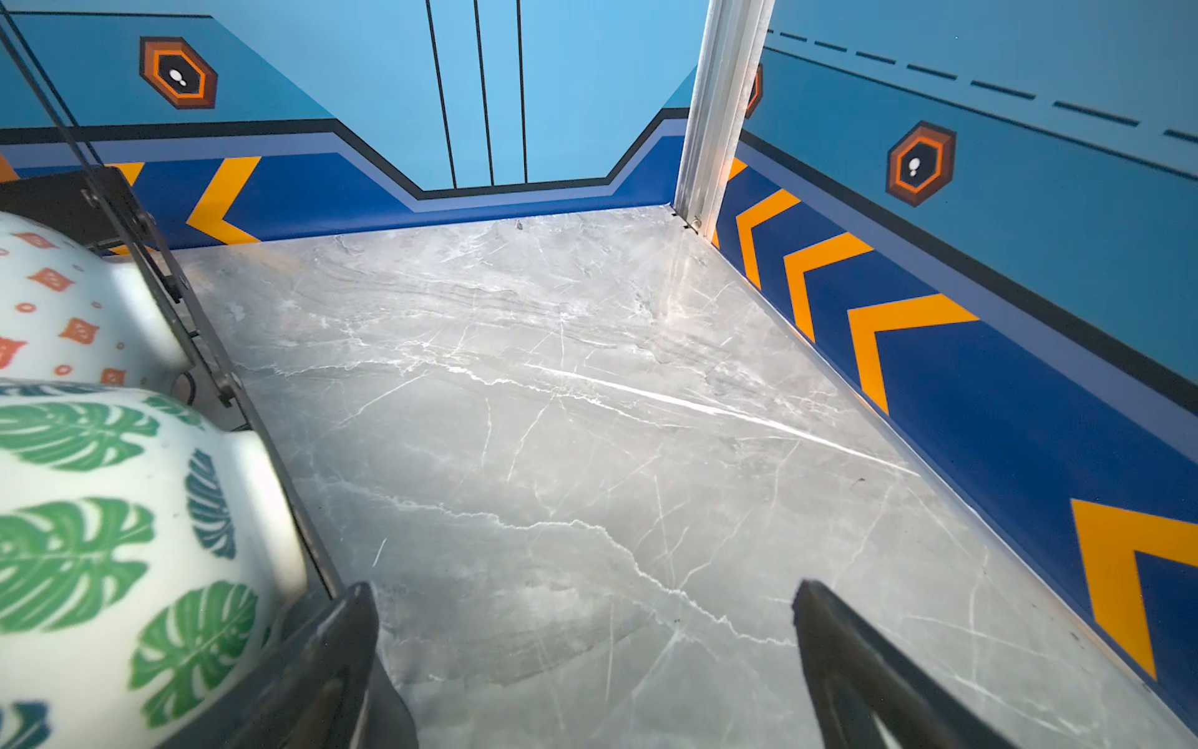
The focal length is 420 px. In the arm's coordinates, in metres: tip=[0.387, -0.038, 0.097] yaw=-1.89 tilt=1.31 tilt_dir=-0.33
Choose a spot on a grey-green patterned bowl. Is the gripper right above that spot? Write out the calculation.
Grey-green patterned bowl: at (151, 557)
Where the gripper would land: (578, 705)
Offset right in the image ≈ -0.092 m
Offset up in the image ≈ 0.002 m
Image right, in the arm's axes = (cos(yaw), sin(yaw)) = (cos(-1.89), sin(-1.89)) = (-0.314, -0.949)
Image up, in the arm's axes = (-sin(yaw), cos(yaw)) = (0.949, -0.314)
Move = offset right × image right + offset up × image up = -0.092 × (-0.314, -0.949) + 0.002 × (0.949, -0.314) = (0.031, 0.087) m
Goal = tip + move = (0.387, -0.038) + (0.031, 0.087) = (0.418, 0.049) m
Distance to move = √(0.031² + 0.087²) = 0.092 m
Lined up (within 0.02 m)? 0.092 ≥ 0.02, so no
